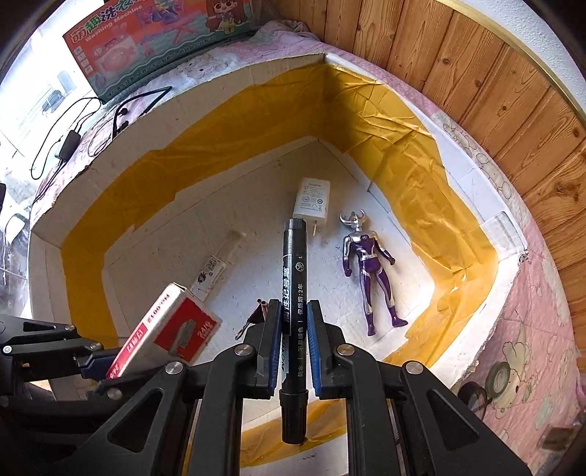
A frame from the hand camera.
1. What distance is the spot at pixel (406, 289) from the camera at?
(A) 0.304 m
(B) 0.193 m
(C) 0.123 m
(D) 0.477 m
(B) 0.193 m
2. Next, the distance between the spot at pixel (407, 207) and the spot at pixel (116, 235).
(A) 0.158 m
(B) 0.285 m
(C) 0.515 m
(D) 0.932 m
(B) 0.285 m
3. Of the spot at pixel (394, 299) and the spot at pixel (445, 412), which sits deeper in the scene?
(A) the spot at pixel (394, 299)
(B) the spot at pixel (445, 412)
(A) the spot at pixel (394, 299)
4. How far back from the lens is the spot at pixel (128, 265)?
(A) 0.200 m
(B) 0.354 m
(A) 0.200 m
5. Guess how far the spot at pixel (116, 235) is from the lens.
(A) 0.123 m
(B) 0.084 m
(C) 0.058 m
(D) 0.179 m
(D) 0.179 m
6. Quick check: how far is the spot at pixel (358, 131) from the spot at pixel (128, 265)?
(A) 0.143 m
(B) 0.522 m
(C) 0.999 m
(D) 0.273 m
(D) 0.273 m
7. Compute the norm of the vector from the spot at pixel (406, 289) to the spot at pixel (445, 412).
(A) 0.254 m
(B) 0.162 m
(B) 0.162 m
